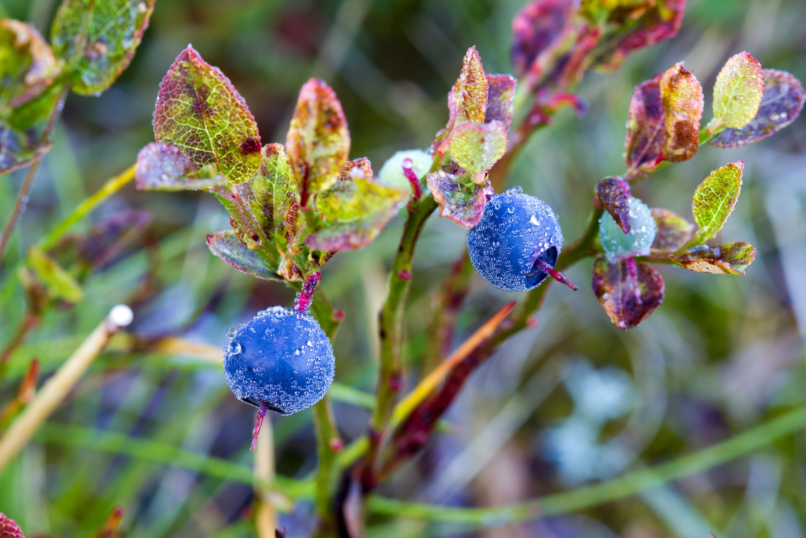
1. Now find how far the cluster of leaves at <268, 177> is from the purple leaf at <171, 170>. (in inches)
0.3 in.
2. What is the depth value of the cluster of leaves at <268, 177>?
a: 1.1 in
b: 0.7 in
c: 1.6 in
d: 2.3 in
d
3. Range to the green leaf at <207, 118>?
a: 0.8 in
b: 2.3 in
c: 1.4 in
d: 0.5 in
b
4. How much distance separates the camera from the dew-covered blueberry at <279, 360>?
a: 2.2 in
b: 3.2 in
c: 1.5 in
a
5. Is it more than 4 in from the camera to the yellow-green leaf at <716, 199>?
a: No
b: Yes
a
